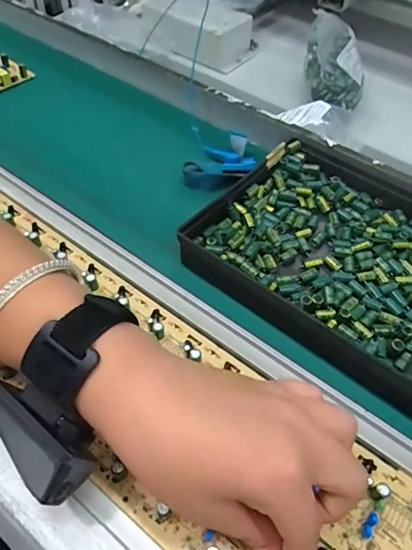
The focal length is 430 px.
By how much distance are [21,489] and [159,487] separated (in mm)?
95

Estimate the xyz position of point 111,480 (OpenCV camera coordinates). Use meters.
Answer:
(-0.057, 0.123, 0.256)

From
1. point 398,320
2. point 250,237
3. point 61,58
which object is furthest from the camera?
point 61,58

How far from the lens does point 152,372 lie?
203mm

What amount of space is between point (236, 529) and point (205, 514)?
0.021 metres

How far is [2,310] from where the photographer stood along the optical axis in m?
0.218

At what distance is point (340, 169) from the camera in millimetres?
386

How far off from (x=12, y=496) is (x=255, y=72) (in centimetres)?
78.0

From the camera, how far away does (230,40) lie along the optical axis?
2.446 feet

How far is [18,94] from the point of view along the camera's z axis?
502mm

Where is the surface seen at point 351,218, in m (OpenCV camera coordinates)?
(0.125, -0.049, 0.367)

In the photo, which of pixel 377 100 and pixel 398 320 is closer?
pixel 398 320

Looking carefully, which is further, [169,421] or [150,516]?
[150,516]

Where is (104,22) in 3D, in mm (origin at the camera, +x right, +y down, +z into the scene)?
(-182, -453, 767)

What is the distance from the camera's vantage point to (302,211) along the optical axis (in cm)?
37.3

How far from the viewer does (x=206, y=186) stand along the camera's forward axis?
39.9cm

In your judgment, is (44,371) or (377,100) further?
(377,100)

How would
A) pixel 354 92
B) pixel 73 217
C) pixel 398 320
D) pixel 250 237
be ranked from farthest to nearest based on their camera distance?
pixel 354 92, pixel 73 217, pixel 250 237, pixel 398 320

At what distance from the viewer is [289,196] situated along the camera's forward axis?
0.379 metres

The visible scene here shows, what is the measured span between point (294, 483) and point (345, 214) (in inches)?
9.82

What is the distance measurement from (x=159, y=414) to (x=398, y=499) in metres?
0.168

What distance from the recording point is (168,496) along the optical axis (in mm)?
199

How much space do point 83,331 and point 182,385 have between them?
0.179ft
